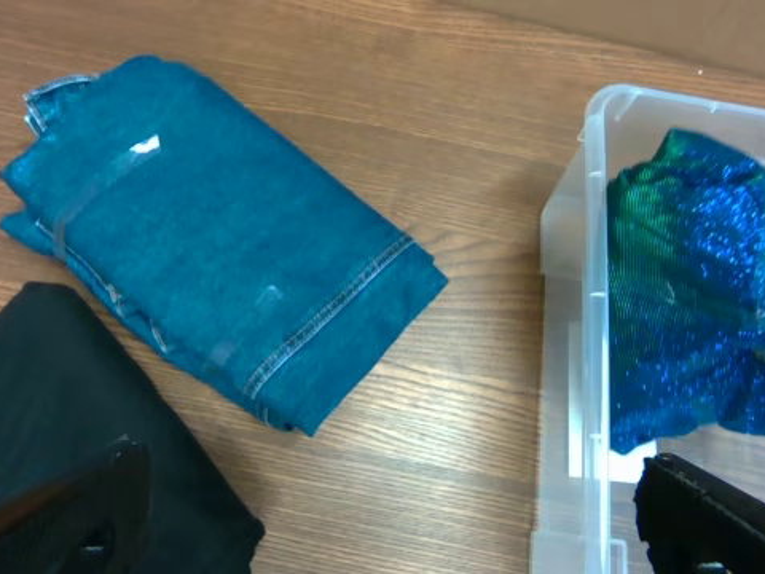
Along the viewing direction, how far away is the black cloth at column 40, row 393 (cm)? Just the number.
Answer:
32.9
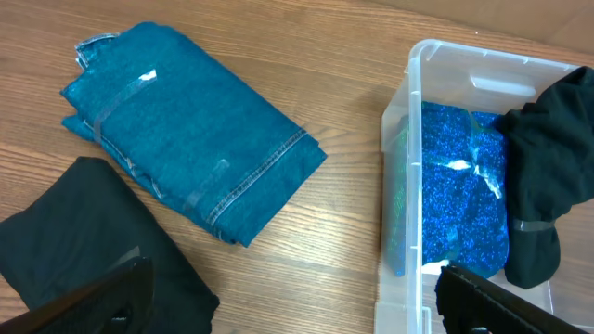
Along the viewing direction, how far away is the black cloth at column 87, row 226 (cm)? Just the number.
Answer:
32.5
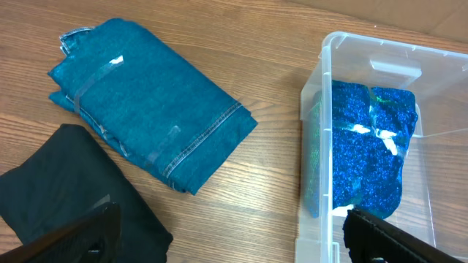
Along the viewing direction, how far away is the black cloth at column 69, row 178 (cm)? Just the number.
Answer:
32.6
